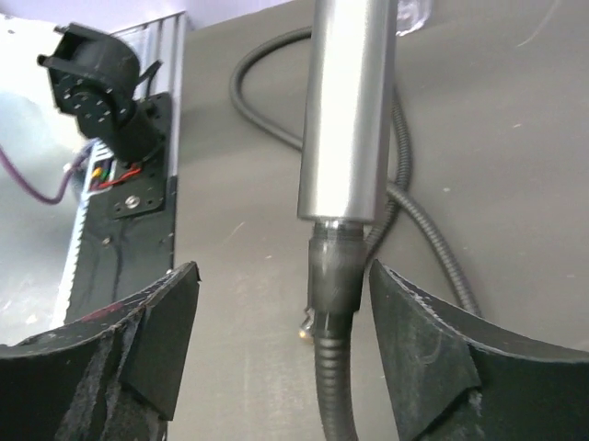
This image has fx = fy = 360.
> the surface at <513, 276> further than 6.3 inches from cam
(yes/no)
Yes.
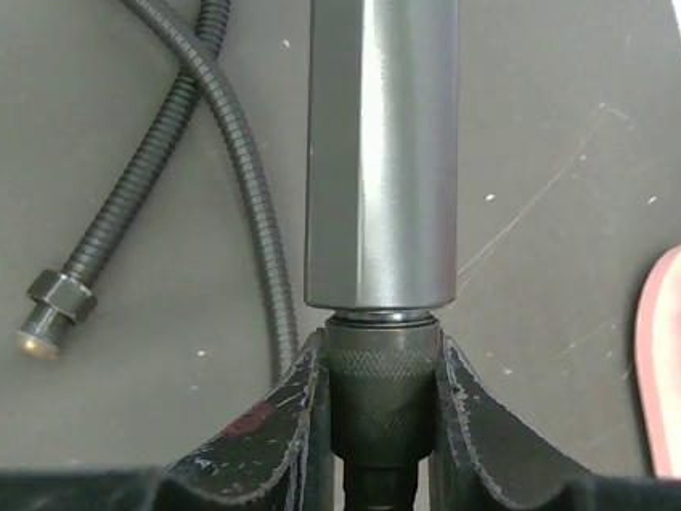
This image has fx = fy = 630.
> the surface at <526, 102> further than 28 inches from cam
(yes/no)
No.
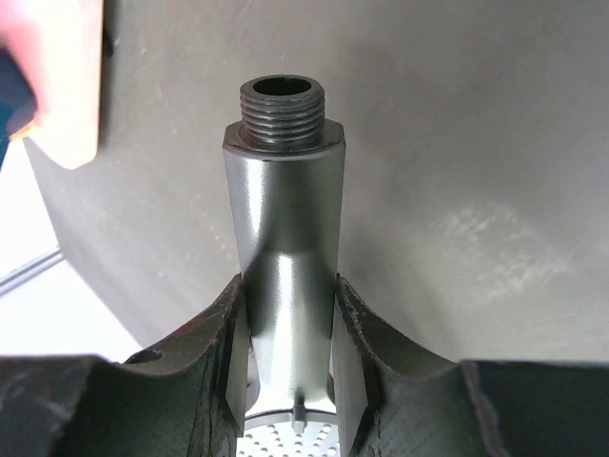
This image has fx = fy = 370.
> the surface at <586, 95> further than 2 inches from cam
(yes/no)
Yes.
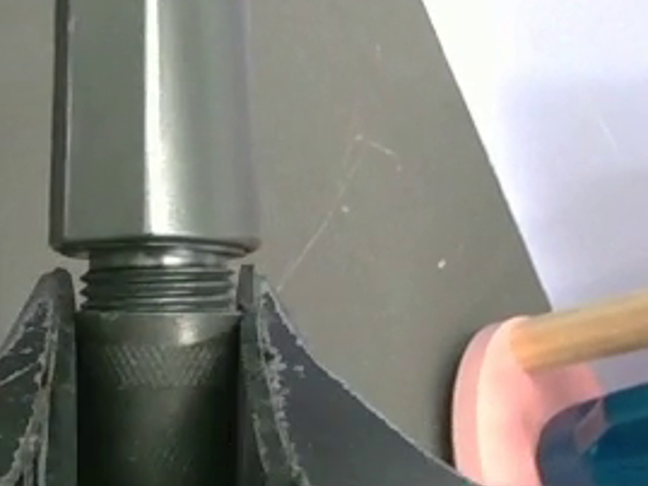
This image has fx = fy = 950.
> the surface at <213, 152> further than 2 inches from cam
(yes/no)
Yes.
